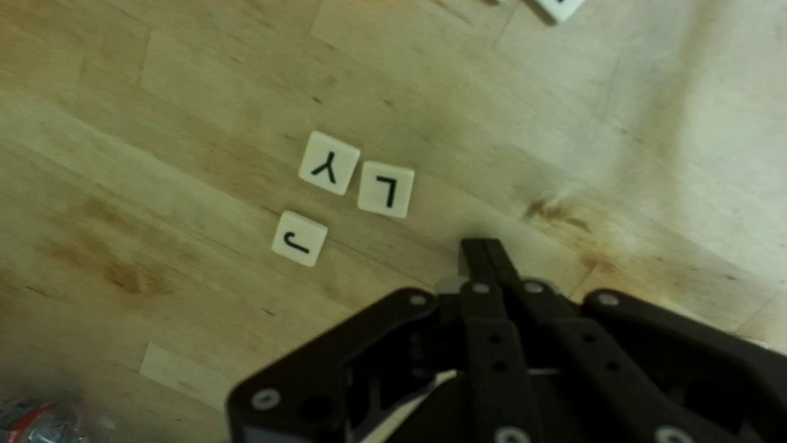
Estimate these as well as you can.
the tile at (386, 180)_width = 1.9 cm
the tile at (386, 180) z distance from camera = 16.4 cm
